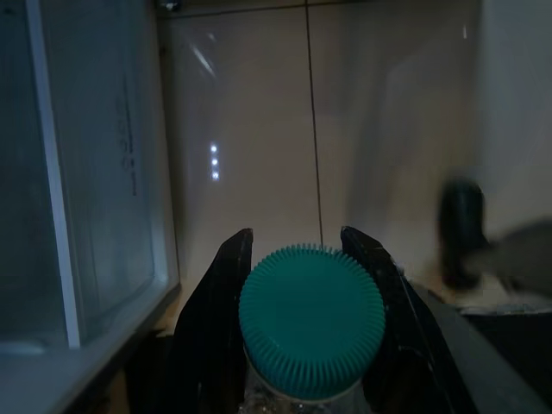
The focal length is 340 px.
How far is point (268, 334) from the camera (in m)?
0.065
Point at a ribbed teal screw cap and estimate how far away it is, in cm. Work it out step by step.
Position in the image: (313, 315)
Endpoints: (242, 333), (383, 310)
Span in the image = √((383 − 242)² + (333 − 310)²) = 143 px
Actual span ≈ 2.9 cm
Depth = focal length × actual span / span in the image = 340 × 2.9 / 143 = 6.9 cm
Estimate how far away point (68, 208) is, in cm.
33.4
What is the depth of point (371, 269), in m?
0.080
